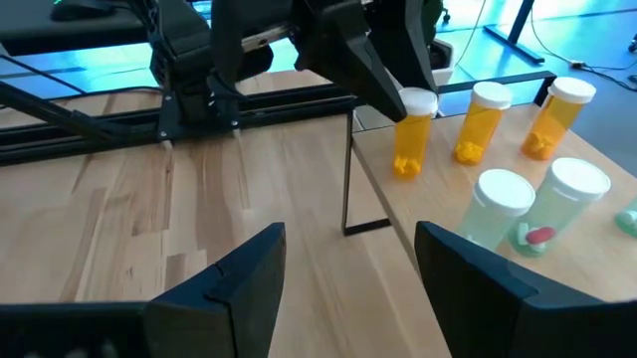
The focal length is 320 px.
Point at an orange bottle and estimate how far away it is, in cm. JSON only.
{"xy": [410, 139], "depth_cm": 22.3}
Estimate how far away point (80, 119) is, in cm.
45.4
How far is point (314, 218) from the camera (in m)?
0.40
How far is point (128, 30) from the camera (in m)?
0.72
